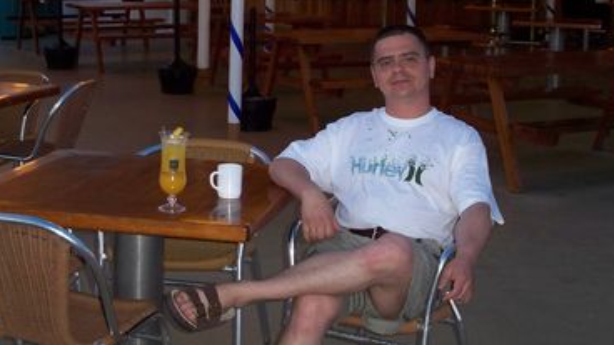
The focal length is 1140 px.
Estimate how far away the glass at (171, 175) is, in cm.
320.9
